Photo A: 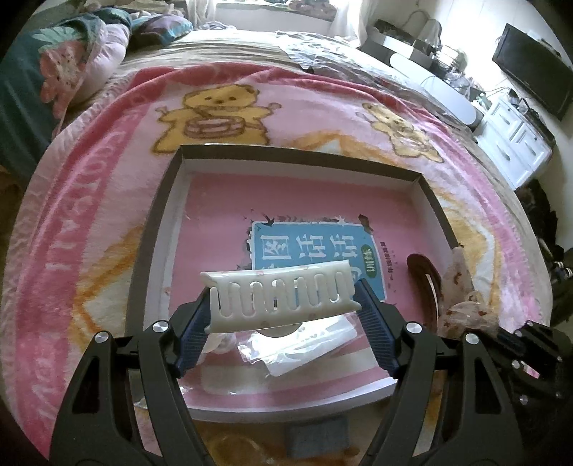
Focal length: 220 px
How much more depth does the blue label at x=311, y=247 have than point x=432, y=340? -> From the viewpoint, the blue label at x=311, y=247 is farther than point x=432, y=340 by approximately 13.5 cm.
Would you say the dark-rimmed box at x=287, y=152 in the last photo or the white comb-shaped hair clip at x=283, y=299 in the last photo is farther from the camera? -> Measured from the camera, the farther of the dark-rimmed box at x=287, y=152 in the last photo and the white comb-shaped hair clip at x=283, y=299 in the last photo is the dark-rimmed box.
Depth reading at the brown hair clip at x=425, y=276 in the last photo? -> The camera sees the brown hair clip at x=425, y=276 in the last photo at a depth of 18.5 cm.
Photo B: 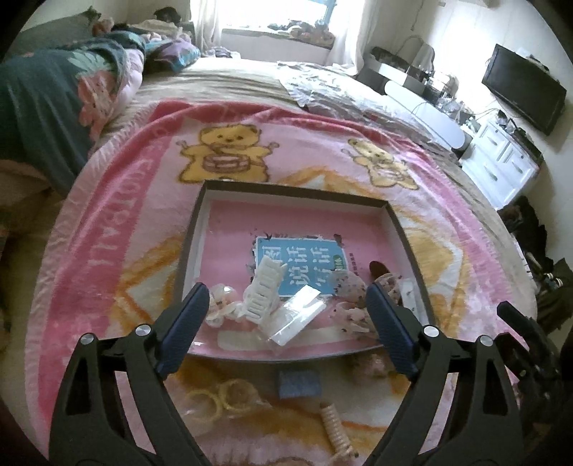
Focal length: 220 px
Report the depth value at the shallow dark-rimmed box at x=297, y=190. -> Measured from the camera, the shallow dark-rimmed box at x=297, y=190 is 32.3 cm away.
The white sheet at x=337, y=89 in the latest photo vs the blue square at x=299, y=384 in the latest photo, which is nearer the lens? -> Looking at the white sheet at x=337, y=89 in the latest photo and the blue square at x=299, y=384 in the latest photo, what sits nearer the lens is the blue square.
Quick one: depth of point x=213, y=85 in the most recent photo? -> Point x=213, y=85 in the most recent photo is at a depth of 69.7 cm.
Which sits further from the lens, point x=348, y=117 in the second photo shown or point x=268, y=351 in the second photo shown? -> Seen from the camera, of point x=268, y=351 in the second photo shown and point x=348, y=117 in the second photo shown the further one is point x=348, y=117 in the second photo shown.
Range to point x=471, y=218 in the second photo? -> From the look of it, point x=471, y=218 in the second photo is 47.7 cm from the camera.
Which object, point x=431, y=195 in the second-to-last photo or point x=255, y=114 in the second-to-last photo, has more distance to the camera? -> Looking at point x=431, y=195 in the second-to-last photo and point x=255, y=114 in the second-to-last photo, the one further back is point x=255, y=114 in the second-to-last photo.
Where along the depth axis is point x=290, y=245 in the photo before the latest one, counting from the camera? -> From the look of it, point x=290, y=245 in the photo before the latest one is 19.5 cm from the camera.
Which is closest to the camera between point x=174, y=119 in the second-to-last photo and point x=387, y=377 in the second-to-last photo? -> Out of point x=174, y=119 in the second-to-last photo and point x=387, y=377 in the second-to-last photo, closest to the camera is point x=387, y=377 in the second-to-last photo.
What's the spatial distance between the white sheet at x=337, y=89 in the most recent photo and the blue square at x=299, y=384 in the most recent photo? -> From the white sheet at x=337, y=89 in the most recent photo to the blue square at x=299, y=384 in the most recent photo it is 118.2 cm.
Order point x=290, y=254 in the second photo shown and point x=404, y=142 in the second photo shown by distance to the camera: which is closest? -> Between point x=290, y=254 in the second photo shown and point x=404, y=142 in the second photo shown, the one more in the foreground is point x=290, y=254 in the second photo shown.
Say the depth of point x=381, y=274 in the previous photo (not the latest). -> The z-distance from the camera to point x=381, y=274 in the previous photo (not the latest) is 19.6 cm.
